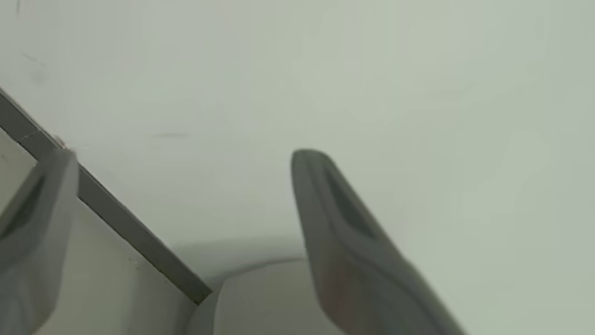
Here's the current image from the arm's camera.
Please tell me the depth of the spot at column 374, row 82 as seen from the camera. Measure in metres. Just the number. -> 0.647
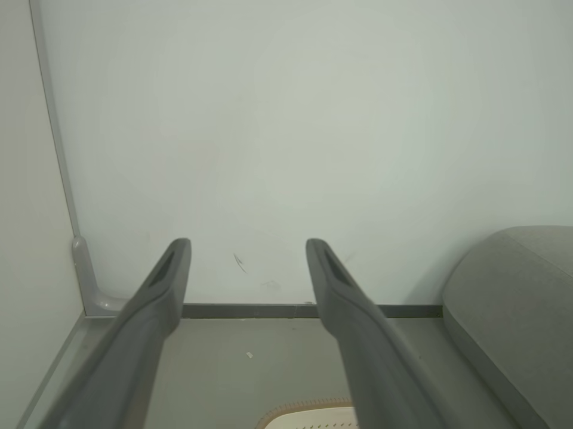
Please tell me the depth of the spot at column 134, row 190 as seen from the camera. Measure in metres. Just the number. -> 0.548
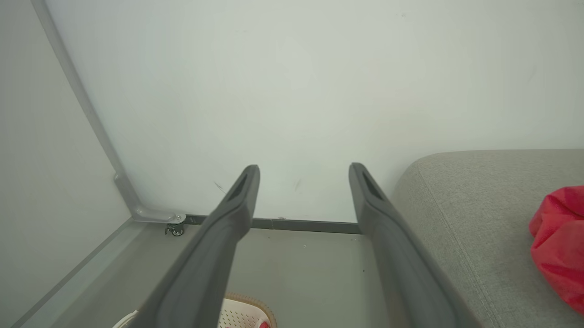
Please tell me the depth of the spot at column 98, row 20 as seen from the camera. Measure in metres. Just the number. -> 0.525
